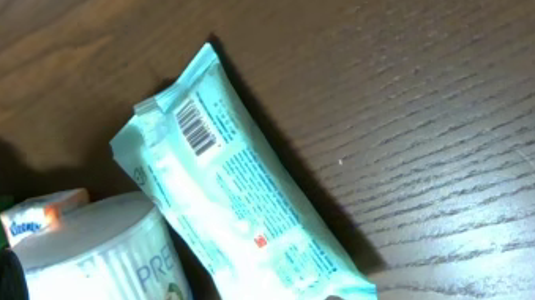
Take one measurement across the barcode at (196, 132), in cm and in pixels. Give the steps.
Actual span ≈ 2.3 cm
Endpoints: (181, 106), (206, 148)
Span in the image = √((206 − 181)² + (148 − 106)²) = 49 px
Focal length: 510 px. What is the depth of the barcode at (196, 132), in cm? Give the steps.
Depth = focal length × actual span / span in the image = 510 × 2.3 / 49 = 23.9 cm
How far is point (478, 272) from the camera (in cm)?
21.0
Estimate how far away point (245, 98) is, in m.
0.237
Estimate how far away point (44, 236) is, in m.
0.269
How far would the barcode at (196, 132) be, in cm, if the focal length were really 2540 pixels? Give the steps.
Depth = focal length × actual span / span in the image = 2540 × 2.3 / 49 = 119.2 cm
